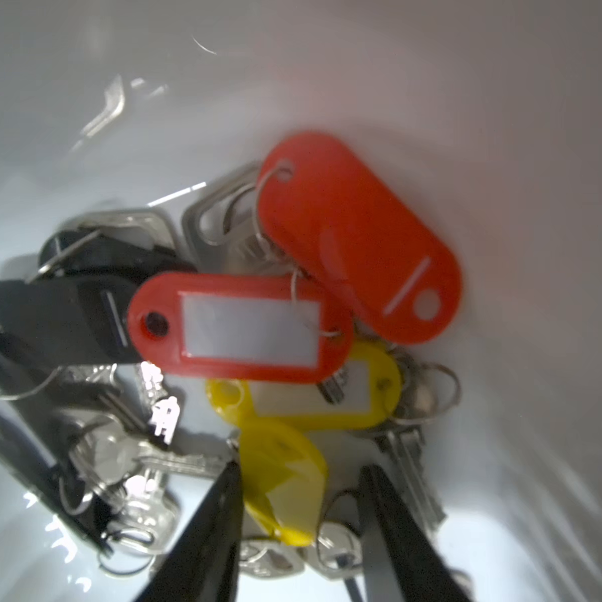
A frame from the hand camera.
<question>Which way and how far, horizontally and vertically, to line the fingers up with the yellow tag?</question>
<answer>0.2 centimeters to the left / 1.1 centimeters up</answer>
